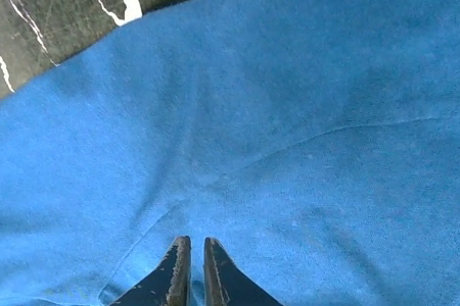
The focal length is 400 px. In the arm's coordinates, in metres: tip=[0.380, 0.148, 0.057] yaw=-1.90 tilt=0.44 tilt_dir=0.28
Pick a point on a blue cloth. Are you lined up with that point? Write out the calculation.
Blue cloth: pixel (317, 114)
Going straight down, the gripper lands at: (218, 198)
Offset right in the image ≈ 0.038 m
Offset up in the image ≈ 0.044 m
Image right, in the arm's axes = (cos(yaw), sin(yaw)) = (cos(-1.90), sin(-1.90)) = (-0.323, -0.946)
Image up, in the arm's axes = (-sin(yaw), cos(yaw)) = (0.946, -0.323)
Move = offset right × image right + offset up × image up = 0.038 × (-0.323, -0.946) + 0.044 × (0.946, -0.323) = (0.029, -0.050) m
Target = tip + move = (0.380, 0.148) + (0.029, -0.050) = (0.409, 0.098) m
Distance to move = √(0.029² + (-0.050)²) = 0.058 m
Lined up (within 0.02 m)? 0.058 ≥ 0.02, so no
